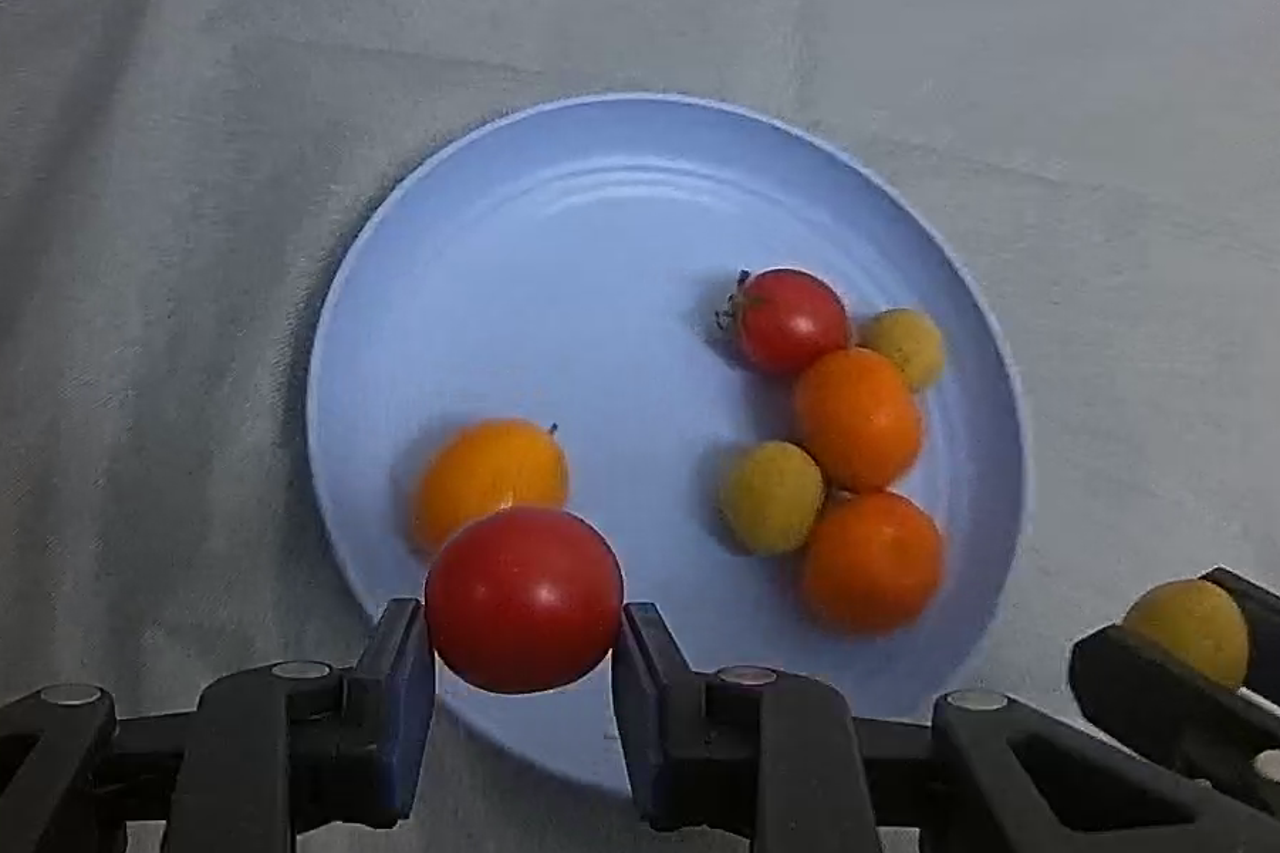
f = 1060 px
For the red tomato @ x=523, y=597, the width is 2.6 centimeters.
